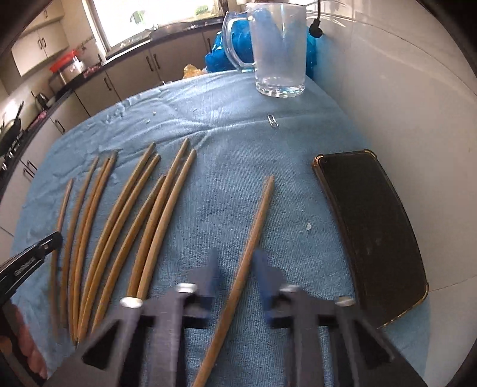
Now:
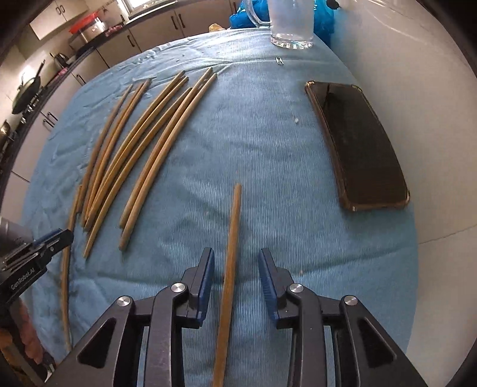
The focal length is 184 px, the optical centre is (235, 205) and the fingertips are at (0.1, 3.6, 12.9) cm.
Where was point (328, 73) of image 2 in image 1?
[331, 132]
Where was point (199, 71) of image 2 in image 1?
[173, 143]
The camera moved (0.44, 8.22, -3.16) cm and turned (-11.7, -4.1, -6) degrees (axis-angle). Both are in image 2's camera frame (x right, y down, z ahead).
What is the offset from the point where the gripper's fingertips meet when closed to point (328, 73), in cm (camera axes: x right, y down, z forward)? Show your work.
In image 1: (331, 132)
Lens distortion: too large to triangulate
Estimated depth ≈ 18.6 cm
Right of the camera ≈ 13.4 cm
Down from the camera ≈ -19.0 cm
From the fingertips = (right, down, depth) − fingertips = (13.4, -19.0, 18.6) − (0.1, 3.6, 12.9) = (13.3, -22.6, 5.7) cm
Between the fingers? no
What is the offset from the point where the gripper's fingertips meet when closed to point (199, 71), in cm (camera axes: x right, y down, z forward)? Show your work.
In image 1: (173, 143)
Lens distortion: too large to triangulate
Estimated depth ≈ 21.8 cm
Right of the camera ≈ -5.4 cm
Down from the camera ≈ -20.3 cm
From the fingertips = (right, down, depth) − fingertips = (-5.4, -20.3, 21.8) − (0.1, 3.6, 12.9) = (-5.5, -23.9, 8.9) cm
Between the fingers? no
